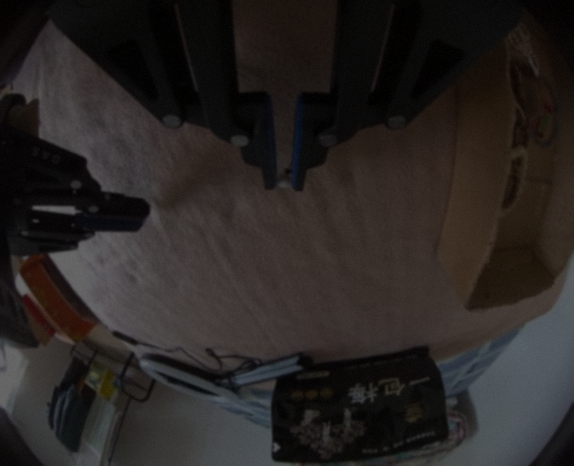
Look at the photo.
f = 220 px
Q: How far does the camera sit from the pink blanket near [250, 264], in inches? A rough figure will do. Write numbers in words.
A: seven inches
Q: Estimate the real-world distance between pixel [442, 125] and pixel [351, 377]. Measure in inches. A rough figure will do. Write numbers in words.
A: twelve inches
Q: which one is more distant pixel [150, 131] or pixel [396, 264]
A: pixel [396, 264]
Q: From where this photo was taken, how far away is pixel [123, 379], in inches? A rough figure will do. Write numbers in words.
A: forty-three inches
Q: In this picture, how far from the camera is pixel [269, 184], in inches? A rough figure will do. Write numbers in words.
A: four inches
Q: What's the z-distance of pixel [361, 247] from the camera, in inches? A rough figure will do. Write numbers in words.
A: six inches
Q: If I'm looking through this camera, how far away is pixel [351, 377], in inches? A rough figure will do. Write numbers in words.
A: ten inches
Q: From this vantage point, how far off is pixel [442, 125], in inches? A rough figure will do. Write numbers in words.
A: four inches
